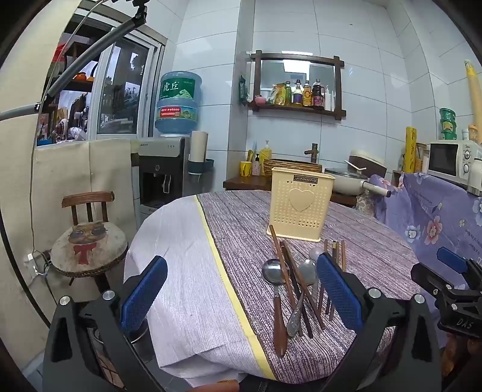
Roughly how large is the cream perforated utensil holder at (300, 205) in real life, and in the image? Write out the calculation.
Physical size ≈ 12.9 cm
Edge pixels: (270, 200), (327, 209)
Size in the image = sqrt((327 - 270)^2 + (209 - 200)^2) = 58 px
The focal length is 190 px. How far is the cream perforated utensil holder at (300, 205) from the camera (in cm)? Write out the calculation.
Depth = focal length * physical size / size in the image = 190 * 12.9 / 58 = 42.3 cm
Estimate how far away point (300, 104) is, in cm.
117.3
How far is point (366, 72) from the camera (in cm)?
98.2
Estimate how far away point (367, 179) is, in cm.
90.8
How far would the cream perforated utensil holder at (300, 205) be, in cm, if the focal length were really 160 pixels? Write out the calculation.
Depth = focal length * physical size / size in the image = 160 * 12.9 / 58 = 35.6 cm
